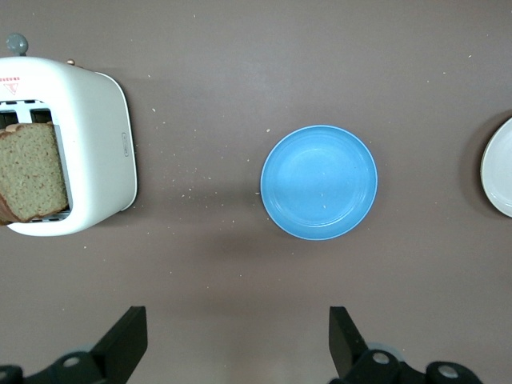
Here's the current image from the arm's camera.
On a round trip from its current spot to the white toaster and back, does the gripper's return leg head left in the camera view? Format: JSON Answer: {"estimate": "no"}
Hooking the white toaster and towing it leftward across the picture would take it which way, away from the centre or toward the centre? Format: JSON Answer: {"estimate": "away from the centre"}
